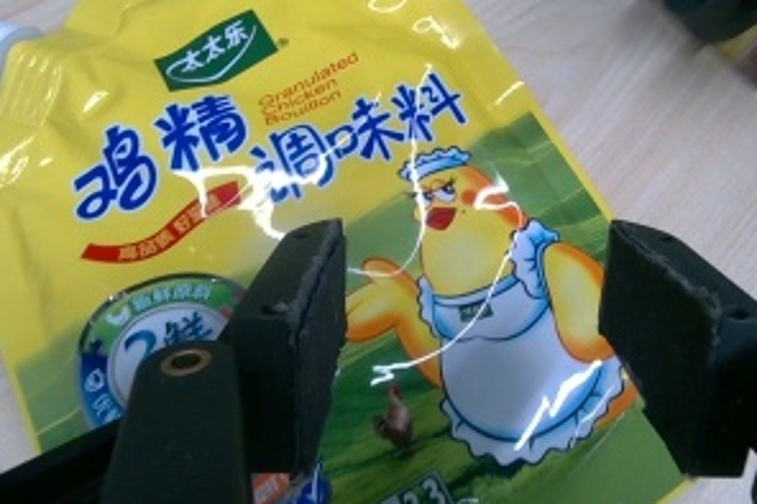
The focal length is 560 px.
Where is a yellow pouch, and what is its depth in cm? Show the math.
Location: (274, 90)
Endpoints: (11, 374), (585, 178)
Size in the image = √((585 − 11)² + (374 − 178)²) = 607 px
Real size ≈ 15.3 cm
Depth = focal length × real size ÷ size in the image = 560 × 15.3 ÷ 607 = 14.1 cm
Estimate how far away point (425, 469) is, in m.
0.12
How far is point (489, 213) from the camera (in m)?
0.14
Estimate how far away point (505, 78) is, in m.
0.17
